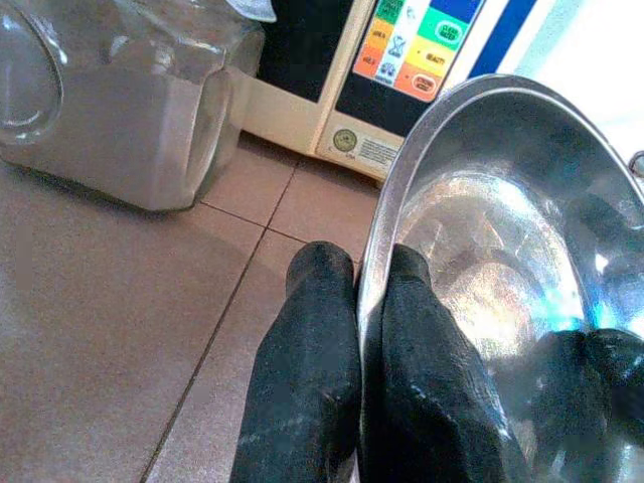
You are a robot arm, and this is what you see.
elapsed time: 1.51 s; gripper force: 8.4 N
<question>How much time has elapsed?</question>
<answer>The elapsed time is 1.51 s.</answer>
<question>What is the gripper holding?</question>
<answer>The rim of a shiny metal bowl</answer>
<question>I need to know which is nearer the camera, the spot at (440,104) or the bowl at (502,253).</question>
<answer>the spot at (440,104)</answer>
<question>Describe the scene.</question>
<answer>Two dark gripper fingers pinch the rim of a shiny metal bowl above a brownish tiled surface. Behind it are a clear plastic container at the upper left and a beige appliance with a panel of colourful labels. The background at the upper right is bright white.</answer>
